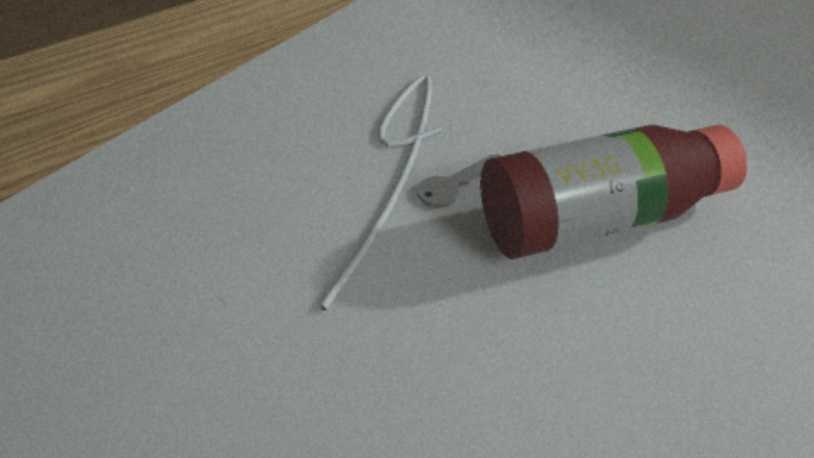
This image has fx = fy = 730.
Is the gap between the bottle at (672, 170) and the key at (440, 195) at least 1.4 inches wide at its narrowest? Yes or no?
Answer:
no
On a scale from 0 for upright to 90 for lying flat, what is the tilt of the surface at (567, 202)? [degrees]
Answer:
about 37 deg
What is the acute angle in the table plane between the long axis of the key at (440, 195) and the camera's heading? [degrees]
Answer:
about 42 deg
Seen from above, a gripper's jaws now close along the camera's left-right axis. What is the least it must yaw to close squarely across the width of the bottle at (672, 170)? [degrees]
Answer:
about 71 deg
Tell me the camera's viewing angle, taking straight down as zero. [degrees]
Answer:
about 45 deg
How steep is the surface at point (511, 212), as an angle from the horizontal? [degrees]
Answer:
about 90 deg
